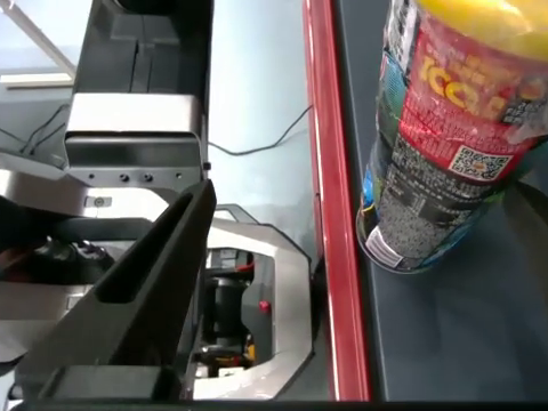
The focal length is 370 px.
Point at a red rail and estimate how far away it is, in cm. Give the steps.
Location: (330, 207)
Edges: (321, 202), (351, 199)
Span in pixels = √((351 − 321)² + (202 − 199)²) = 30 px
Physical span ≈ 2.5 cm
Depth = focal length × physical span ÷ span in pixels = 370 × 2.5 ÷ 30 = 30.8 cm
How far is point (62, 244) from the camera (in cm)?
36.5
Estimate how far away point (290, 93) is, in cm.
138.8
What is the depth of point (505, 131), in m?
0.09
